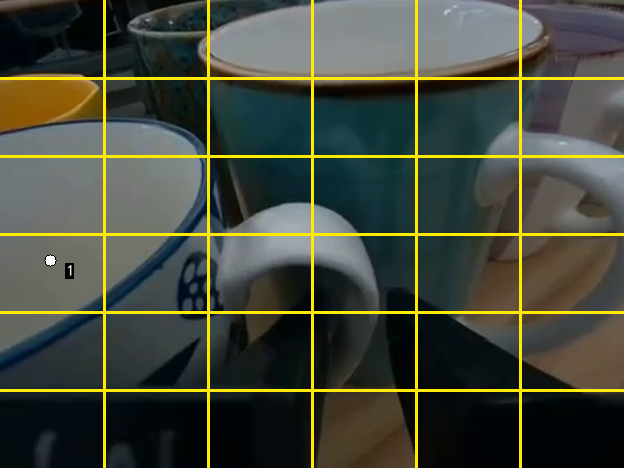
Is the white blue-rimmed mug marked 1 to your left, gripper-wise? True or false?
True.
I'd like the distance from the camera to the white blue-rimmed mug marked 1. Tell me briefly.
It's 135 millimetres away.
